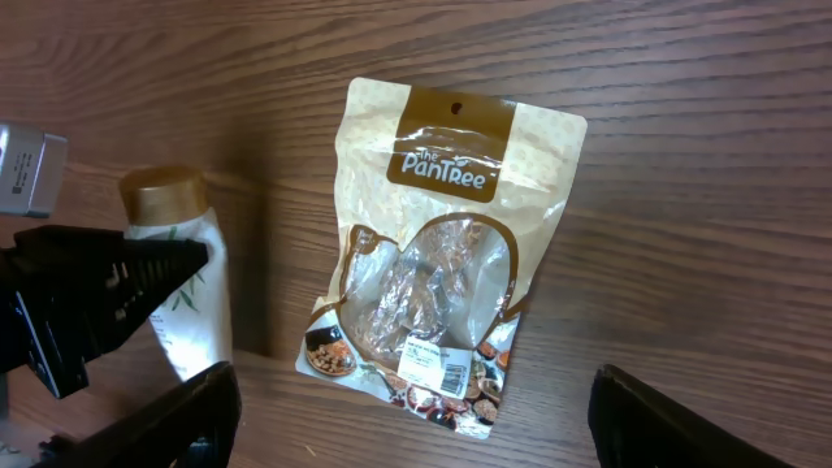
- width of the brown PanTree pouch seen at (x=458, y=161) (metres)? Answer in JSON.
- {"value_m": 0.140}
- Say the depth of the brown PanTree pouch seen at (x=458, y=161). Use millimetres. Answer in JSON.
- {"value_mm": 266}
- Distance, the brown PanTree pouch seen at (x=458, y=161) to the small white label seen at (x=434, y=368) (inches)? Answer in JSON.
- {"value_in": 5.6}
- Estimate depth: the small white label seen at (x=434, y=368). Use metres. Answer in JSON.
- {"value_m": 0.291}
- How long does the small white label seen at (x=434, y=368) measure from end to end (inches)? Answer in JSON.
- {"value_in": 1.9}
